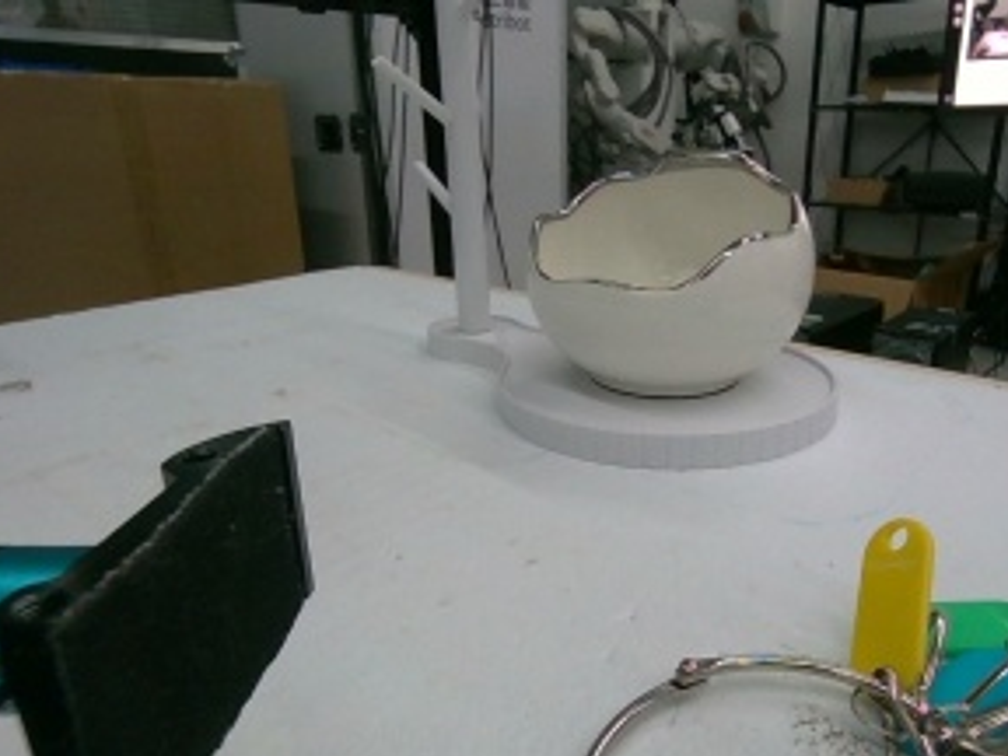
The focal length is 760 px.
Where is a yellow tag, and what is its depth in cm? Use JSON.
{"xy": [890, 631], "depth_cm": 18.7}
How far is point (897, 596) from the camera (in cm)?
19.0
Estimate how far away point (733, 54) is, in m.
3.032
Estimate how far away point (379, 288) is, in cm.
66.0
